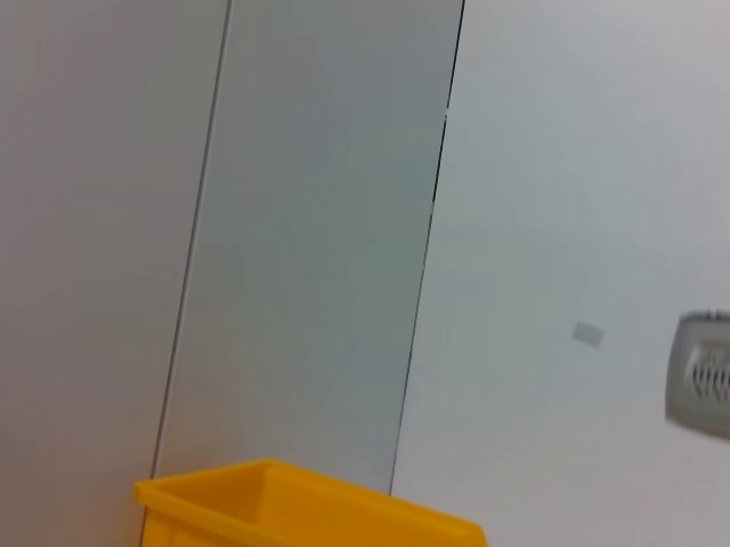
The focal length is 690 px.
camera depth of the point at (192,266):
491 millimetres
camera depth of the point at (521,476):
766 millimetres
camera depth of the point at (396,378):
806 millimetres
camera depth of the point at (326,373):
667 millimetres
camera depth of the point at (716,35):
729 millimetres
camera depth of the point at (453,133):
839 millimetres
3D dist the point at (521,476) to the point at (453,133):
404 millimetres
